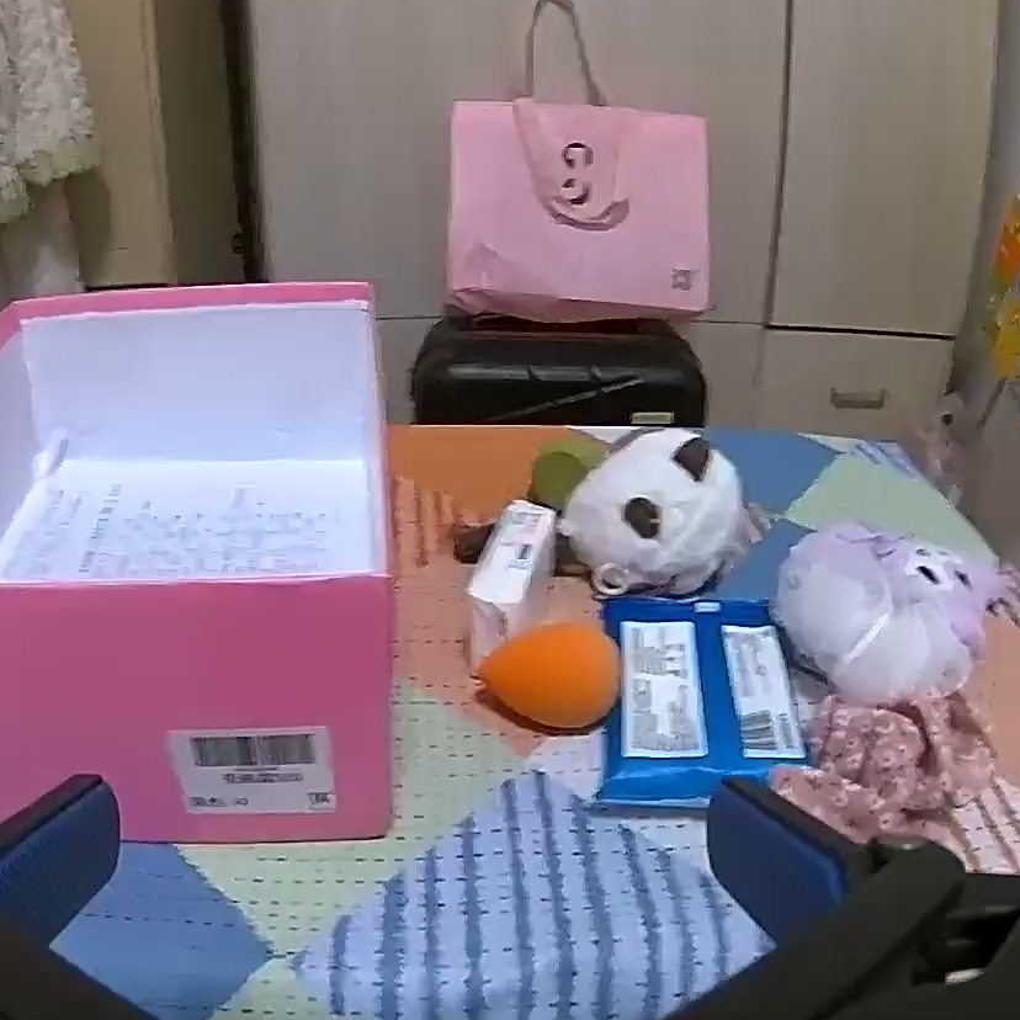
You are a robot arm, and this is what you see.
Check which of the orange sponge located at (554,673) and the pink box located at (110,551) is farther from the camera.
pink box
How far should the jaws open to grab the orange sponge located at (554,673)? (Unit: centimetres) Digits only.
5.4
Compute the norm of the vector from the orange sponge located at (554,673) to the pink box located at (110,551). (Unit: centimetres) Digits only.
24.3
